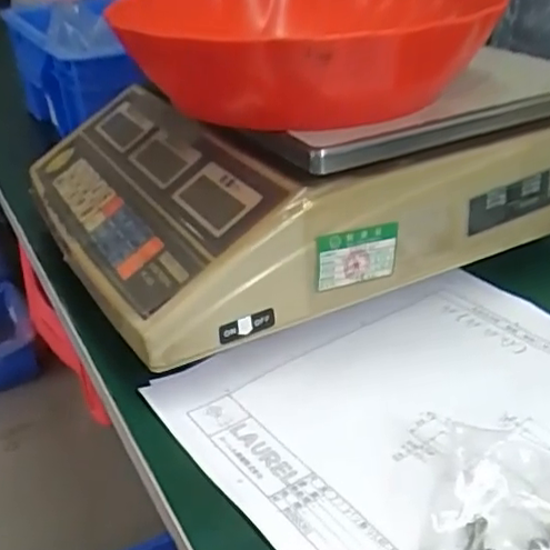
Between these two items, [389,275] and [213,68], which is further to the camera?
[389,275]

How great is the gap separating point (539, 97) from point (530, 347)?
134 mm

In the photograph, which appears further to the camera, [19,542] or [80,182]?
[19,542]

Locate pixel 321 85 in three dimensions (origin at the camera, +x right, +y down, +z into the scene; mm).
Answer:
(22, -88, 309)

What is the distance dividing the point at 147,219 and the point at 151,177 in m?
0.04

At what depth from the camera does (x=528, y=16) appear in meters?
0.70

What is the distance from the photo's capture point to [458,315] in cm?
38.3

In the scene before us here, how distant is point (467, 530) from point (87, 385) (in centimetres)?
116.0

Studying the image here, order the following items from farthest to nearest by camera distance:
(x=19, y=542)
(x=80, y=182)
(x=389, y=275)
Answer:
(x=19, y=542), (x=80, y=182), (x=389, y=275)

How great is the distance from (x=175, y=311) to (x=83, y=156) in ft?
0.63

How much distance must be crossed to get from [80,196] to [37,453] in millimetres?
1043

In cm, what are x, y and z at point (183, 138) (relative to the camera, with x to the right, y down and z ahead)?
(-5.4, -8.1, 39.3)

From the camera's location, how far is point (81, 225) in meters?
0.39

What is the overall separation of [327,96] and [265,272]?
0.298ft

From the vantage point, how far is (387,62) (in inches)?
11.94

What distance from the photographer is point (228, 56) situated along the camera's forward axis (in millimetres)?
290

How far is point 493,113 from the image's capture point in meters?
0.35

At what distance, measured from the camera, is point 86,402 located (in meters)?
1.30

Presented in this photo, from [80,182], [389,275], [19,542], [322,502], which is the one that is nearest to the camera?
[322,502]

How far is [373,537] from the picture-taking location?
256 mm

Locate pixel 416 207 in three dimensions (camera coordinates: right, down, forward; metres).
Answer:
(0.074, -0.036, 0.352)

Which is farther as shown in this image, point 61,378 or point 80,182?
point 61,378

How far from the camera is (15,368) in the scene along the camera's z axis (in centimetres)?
135.6
